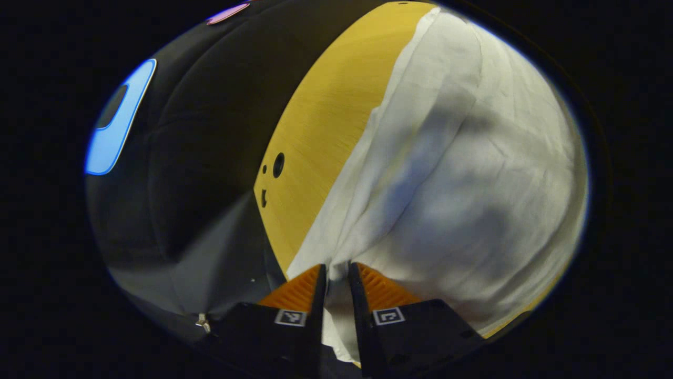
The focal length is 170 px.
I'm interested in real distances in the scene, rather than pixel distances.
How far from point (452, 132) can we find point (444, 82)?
0.054 m

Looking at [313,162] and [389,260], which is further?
[313,162]

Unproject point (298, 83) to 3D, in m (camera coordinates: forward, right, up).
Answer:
(0.345, -0.097, 0.320)

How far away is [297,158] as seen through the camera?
0.273m

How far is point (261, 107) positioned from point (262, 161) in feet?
0.624

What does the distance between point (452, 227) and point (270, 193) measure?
350 millimetres

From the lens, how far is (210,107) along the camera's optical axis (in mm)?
240

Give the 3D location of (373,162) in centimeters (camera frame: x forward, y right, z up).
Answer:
(13.2, 3.0, 2.7)

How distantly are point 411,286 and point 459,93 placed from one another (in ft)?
0.553

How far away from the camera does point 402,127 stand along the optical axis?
118 mm

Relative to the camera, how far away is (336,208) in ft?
0.568

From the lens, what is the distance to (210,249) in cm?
38.1

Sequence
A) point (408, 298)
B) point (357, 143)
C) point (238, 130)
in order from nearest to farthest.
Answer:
point (408, 298) < point (357, 143) < point (238, 130)

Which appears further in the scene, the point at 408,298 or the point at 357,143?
the point at 357,143

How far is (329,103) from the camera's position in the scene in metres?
0.223

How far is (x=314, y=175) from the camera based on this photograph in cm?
22.4

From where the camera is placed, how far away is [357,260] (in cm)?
13.5

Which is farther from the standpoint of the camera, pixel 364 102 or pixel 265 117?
pixel 265 117

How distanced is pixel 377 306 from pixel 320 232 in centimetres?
12.4

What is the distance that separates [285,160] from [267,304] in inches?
11.42

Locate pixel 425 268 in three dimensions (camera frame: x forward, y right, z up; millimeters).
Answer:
(92, 61, -59)

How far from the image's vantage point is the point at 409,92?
11.1 centimetres

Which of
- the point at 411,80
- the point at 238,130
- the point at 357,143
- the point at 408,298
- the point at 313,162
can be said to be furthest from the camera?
the point at 238,130
